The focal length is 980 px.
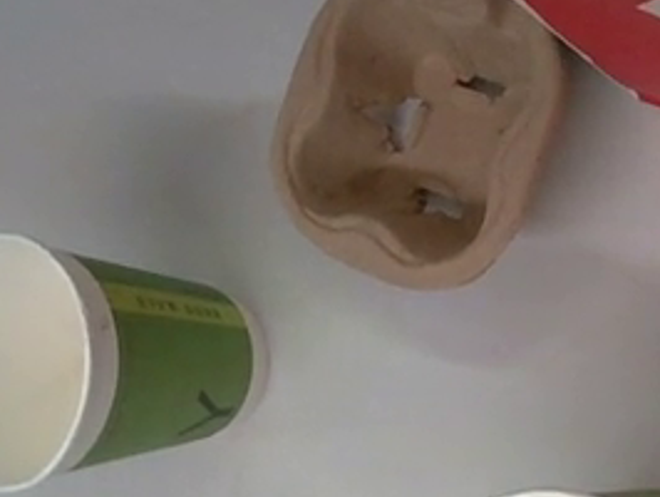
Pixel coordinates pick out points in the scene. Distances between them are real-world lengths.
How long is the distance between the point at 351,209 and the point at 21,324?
137mm

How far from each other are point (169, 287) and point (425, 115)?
119mm

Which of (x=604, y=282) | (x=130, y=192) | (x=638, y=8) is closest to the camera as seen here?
(x=638, y=8)

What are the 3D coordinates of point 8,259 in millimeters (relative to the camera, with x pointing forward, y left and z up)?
(369, 113, -5)

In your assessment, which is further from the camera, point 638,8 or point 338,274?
point 338,274

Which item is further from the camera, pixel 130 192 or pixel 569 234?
pixel 130 192

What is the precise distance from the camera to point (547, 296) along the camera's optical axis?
352mm

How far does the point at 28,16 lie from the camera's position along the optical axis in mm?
531

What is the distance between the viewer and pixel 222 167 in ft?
1.47

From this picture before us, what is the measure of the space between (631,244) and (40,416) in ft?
0.77

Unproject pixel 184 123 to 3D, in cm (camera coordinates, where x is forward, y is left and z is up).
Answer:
(46.3, 6.4, 5.6)

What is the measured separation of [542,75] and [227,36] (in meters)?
0.19

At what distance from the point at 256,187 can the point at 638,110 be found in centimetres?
17.1

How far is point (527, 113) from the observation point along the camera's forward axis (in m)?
0.31

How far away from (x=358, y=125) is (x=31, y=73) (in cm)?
22.2

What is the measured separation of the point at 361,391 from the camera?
393 millimetres

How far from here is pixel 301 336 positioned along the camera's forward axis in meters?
0.41

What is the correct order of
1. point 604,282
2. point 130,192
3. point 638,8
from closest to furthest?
point 638,8, point 604,282, point 130,192

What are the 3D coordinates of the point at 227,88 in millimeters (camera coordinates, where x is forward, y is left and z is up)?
(450, 44, 71)

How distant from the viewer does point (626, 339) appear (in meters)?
0.33

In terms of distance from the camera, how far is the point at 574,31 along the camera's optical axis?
254 millimetres

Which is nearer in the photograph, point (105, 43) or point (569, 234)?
point (569, 234)

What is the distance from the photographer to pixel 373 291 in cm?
39.5
